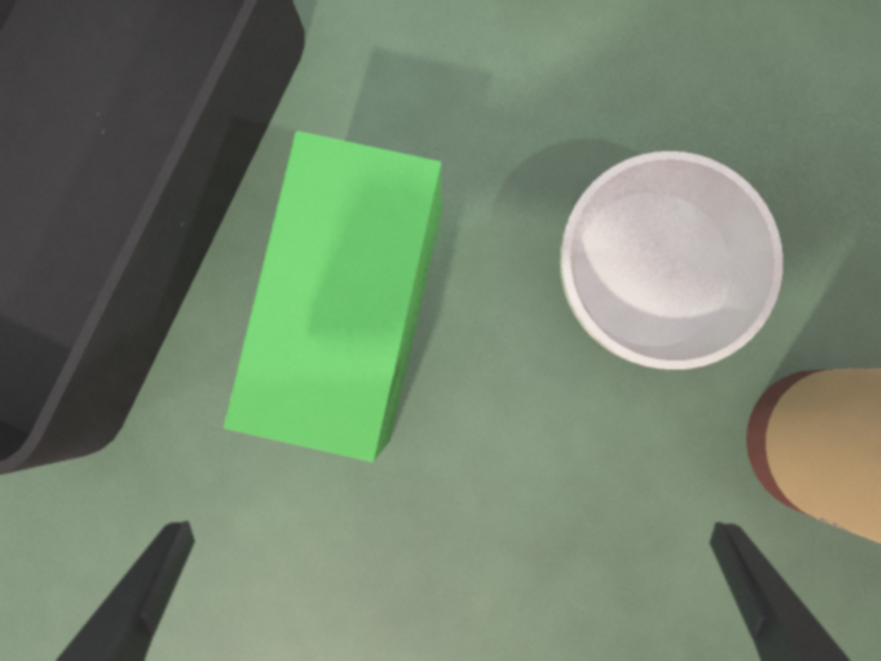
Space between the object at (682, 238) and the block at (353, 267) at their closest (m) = 0.046
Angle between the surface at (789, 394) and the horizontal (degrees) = 89
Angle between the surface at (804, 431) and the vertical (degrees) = 0
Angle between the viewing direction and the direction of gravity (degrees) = 4
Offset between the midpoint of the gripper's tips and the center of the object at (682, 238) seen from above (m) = 0.108
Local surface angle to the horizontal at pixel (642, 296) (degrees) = 0
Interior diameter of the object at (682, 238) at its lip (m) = 0.072
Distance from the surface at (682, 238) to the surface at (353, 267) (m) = 0.132
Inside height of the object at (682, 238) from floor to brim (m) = 0.021
